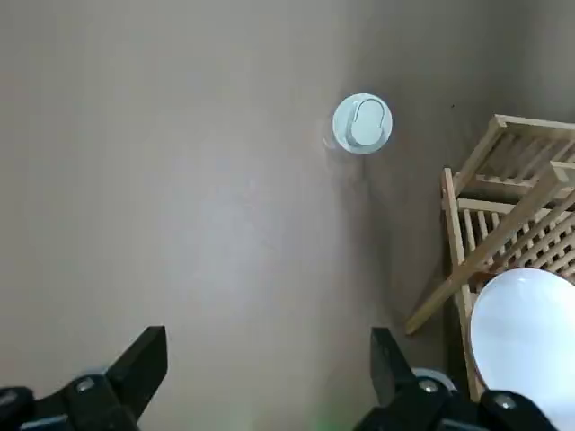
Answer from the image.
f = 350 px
**Question:** What's the camera's distance to the spot at <243, 246> in centimeters? No need to be exact.
**Answer:** Measured from the camera, the spot at <243, 246> is 62 centimeters away.

**Question:** Could you work out the distance between the spot at <302, 354> and the spot at <213, 136> in centimeters? No need to be exact.
**Answer:** Straight-line distance, the spot at <302, 354> to the spot at <213, 136>: 43 centimeters.

**Question:** Roughly how much farther back than the spot at <112, 400> is the spot at <302, 354> in centimeters? No need to be exact.
**Answer:** With the spot at <112, 400> set to zero depth, the spot at <302, 354> sits at 56 centimeters.

**Question:** How far apart are the spot at <243, 246> and the spot at <112, 400> in real space, point to point in centimeters? No need to be exact.
**Answer:** The spot at <243, 246> and the spot at <112, 400> are 53 centimeters apart.

**Question:** How far does the camera sit from the spot at <294, 397> in centimeters? No need to be exact.
**Answer:** Seen from the camera, the spot at <294, 397> lies at a depth of 67 centimeters.

